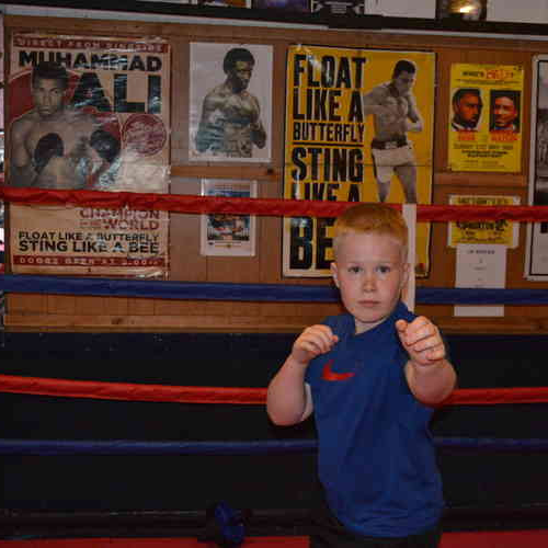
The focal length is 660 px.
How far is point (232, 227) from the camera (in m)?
2.94
